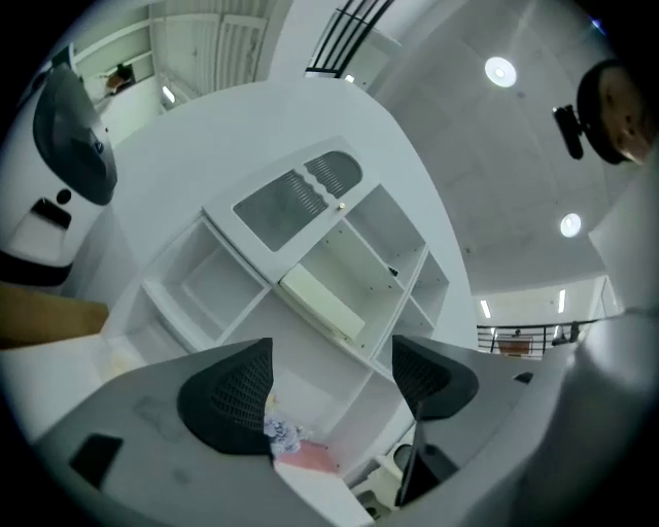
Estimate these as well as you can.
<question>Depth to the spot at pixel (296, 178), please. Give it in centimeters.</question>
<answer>46.4 cm</answer>
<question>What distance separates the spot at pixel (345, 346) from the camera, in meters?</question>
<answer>0.461 m</answer>
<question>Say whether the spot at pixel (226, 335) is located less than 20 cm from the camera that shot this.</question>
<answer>no</answer>
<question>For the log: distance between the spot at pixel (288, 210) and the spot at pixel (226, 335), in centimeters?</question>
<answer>37.6 cm</answer>
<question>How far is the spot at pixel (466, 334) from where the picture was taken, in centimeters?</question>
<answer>124.6 cm</answer>
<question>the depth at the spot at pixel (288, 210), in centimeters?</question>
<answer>43.7 cm</answer>
